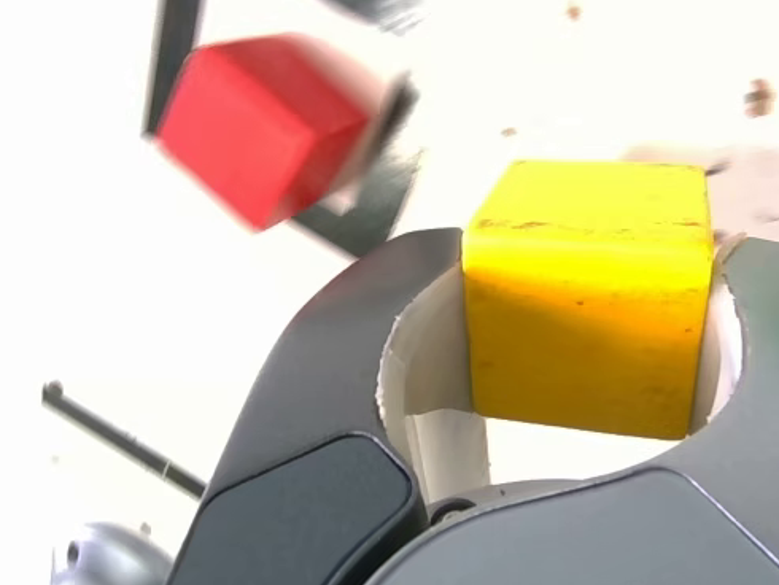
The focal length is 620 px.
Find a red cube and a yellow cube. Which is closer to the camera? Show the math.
Red cube: pixel (261, 121), depth ≈ 17.1 cm
Yellow cube: pixel (585, 261), depth ≈ 9.2 cm
Depths: 9.2 < 17.1
Closer: yellow cube
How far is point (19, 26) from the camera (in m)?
0.23
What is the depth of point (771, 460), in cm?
6.2
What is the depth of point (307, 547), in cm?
6.2
